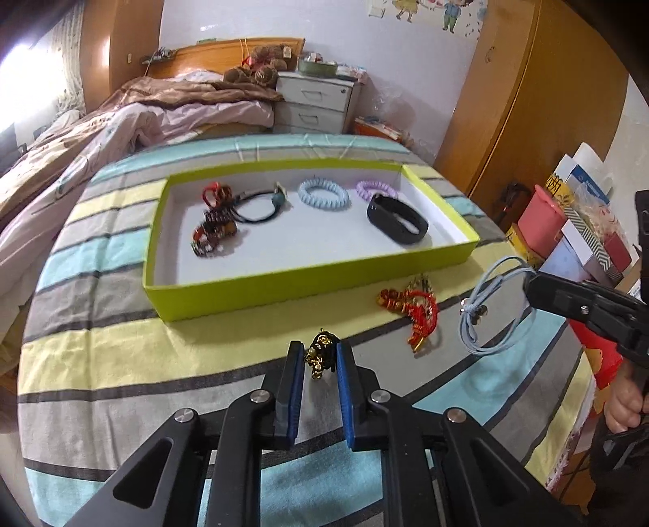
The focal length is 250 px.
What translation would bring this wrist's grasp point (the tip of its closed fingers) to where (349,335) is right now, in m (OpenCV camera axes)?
(0.018, -0.002, 0.028)

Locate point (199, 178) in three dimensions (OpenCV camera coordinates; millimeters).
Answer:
(-122, -105, 212)

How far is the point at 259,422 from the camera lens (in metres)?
0.069

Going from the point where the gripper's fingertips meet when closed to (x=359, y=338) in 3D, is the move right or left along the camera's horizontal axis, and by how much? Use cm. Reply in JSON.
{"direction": "right", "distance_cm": 2.5}

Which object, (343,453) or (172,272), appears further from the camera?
(172,272)

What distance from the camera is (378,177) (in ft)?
0.946

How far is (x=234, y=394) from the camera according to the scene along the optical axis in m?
0.122

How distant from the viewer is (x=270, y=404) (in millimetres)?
76

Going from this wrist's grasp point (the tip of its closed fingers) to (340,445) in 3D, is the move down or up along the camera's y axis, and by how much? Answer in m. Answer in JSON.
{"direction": "down", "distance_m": 0.052}

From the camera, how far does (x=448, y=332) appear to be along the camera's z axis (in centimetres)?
17.2

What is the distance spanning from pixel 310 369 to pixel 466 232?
0.203 meters

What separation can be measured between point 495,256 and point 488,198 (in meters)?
0.798

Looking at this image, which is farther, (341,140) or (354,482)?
(341,140)

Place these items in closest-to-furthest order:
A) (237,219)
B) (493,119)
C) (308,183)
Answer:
(237,219) → (308,183) → (493,119)

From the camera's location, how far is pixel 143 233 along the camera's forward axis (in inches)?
7.18

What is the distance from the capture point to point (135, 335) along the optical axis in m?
0.125

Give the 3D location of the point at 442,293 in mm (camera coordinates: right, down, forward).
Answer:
(104, 8, 197)

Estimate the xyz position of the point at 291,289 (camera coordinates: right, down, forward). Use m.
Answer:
(-0.019, 0.003, 0.156)

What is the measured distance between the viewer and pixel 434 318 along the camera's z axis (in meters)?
0.158

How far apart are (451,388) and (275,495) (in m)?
0.128

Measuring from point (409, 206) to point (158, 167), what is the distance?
0.329 meters

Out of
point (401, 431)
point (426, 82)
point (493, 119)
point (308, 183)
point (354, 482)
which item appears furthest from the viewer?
point (426, 82)

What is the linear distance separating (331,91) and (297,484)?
1.342 meters

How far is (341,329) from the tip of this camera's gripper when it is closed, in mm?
33

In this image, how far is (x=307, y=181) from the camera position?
0.256 meters

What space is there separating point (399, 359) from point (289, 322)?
76 millimetres

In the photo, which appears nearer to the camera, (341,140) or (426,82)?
(341,140)
